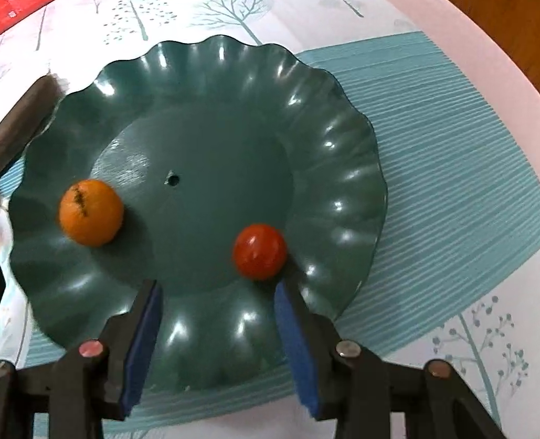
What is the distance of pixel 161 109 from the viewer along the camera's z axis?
0.22 meters

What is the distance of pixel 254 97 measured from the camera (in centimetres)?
21.4

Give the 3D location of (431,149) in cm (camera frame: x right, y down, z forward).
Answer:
(11.8, -4.7, 20.7)

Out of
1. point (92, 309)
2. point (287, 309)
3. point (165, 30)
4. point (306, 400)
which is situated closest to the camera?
point (306, 400)

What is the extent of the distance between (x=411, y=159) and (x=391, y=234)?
5.8cm

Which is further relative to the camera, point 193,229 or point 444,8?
point 444,8

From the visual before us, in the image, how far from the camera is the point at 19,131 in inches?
7.79

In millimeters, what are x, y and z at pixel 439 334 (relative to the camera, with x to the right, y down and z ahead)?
(101, 67, 160)

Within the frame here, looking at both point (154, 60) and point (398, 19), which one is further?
point (398, 19)

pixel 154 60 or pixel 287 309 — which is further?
pixel 154 60

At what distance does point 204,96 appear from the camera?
0.716ft

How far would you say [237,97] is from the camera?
8.49 inches

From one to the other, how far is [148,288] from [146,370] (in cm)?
3.1

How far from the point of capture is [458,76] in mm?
237

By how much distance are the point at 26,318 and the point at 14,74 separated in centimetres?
29.7

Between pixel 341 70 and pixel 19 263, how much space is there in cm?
27.2

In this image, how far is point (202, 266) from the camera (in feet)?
0.56

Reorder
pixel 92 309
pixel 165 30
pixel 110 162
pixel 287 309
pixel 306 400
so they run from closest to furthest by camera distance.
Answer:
pixel 306 400 < pixel 287 309 < pixel 92 309 < pixel 110 162 < pixel 165 30

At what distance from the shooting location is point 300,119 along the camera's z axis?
200 mm

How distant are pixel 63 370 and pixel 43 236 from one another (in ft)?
0.47

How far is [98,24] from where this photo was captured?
284 mm

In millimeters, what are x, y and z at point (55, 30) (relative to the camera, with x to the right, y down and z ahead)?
(-269, -247, 292)

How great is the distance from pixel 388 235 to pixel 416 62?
0.17m
